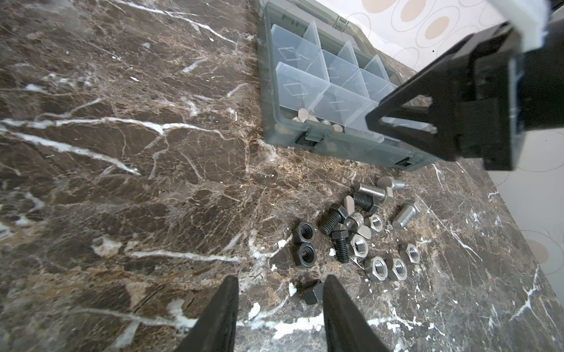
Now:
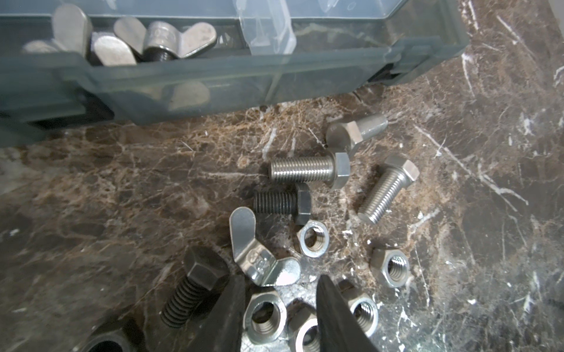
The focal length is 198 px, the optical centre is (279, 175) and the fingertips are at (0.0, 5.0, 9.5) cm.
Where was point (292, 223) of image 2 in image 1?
[364, 215]
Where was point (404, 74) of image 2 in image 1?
[411, 165]
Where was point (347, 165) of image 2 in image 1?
[391, 193]
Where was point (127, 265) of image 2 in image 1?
[304, 204]
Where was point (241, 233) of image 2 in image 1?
[350, 205]
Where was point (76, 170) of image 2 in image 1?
[290, 161]
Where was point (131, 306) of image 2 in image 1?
[305, 221]
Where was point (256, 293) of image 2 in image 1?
[355, 235]
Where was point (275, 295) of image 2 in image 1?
[363, 238]
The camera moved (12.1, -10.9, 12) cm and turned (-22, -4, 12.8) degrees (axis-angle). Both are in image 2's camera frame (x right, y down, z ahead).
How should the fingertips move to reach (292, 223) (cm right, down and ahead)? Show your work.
In image 1: (364, 215)
Lens distortion: small
Without the rotation = (364, 215) rotated by (22, 4, -12.8) degrees = (381, 116)
Disparity in y = 116 - 223 = -107 px
Pixels from centre = 116 - 175 = -59 px
Depth = (focal length · move down - pixels from centre · move ahead) / disparity = (198 · (-10.9) - (-59) · 12) / (-107) = (-2158.2 - (-708)) / (-107) = -1450.2 / (-107) = 13.6 cm
Right of the camera ≈ 0.9 cm
Down from the camera ≈ 3.1 cm
Offset = (right, down, depth) - fingertips = (0.9, 3.1, 13.6) - (0.0, 5.0, 9.5) = (0.9, -1.9, 4.1) cm
Between the fingers? no
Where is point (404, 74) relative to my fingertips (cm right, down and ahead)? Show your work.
In image 1: (411, 165)
Lens distortion: small
Without the rotation = (411, 165) rotated by (22, 4, -12.8) degrees = (436, 42)
Disparity in x = 436 - 404 = 32 px
Pixels from centre = 436 - 279 = 157 px
Depth = (focal length · move right - pixels from centre · move ahead) / disparity = (198 · 12.1 - 157 · 12) / 32 = (2395.8 - 1884) / 32 = 511.8 / 32 = 16.0 cm
Right of the camera ≈ 10.1 cm
Down from the camera ≈ -7.6 cm
Offset = (right, down, depth) - fingertips = (10.1, -7.6, 16.0) - (0.0, 5.0, 9.5) = (10.1, -12.6, 6.5) cm
Between the fingers? no
